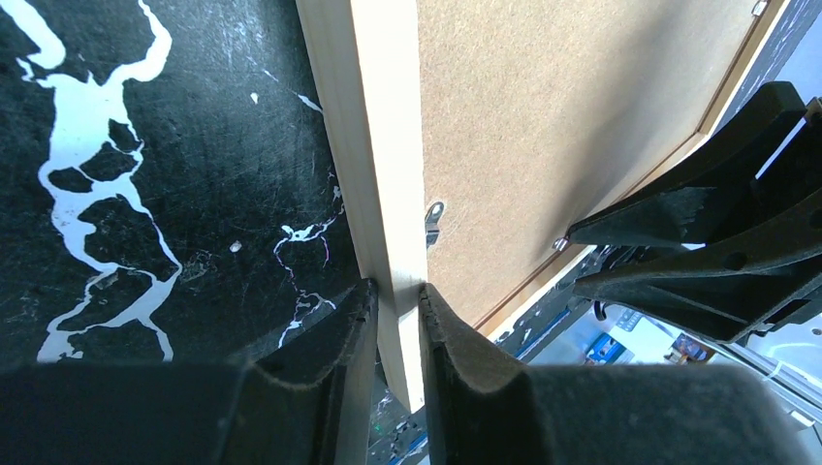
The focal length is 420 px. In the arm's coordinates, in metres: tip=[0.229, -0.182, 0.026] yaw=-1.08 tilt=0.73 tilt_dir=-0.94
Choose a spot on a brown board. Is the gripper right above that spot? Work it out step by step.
Brown board: at (569, 86)
Where the gripper would land: (396, 286)
Gap right in the image ~ 0.091 m
Gap up in the image ~ 0.045 m
Image right, in the arm's axes = (cos(yaw), sin(yaw)) = (cos(-1.08), sin(-1.08)) = (0.471, -0.882)
Image up, in the arm's axes = (-sin(yaw), cos(yaw)) = (0.882, 0.471)
Move = gap right * image right + gap up * image up = 0.091 * (0.471, -0.882) + 0.045 * (0.882, 0.471) = (0.083, -0.059) m
Goal = tip + move = (0.229, -0.182) + (0.083, -0.059) = (0.312, -0.241) m
Distance to move = sqrt(0.083**2 + (-0.059)**2) = 0.102 m
Lined up (within 0.02 m)? 0.102 >= 0.02, so no
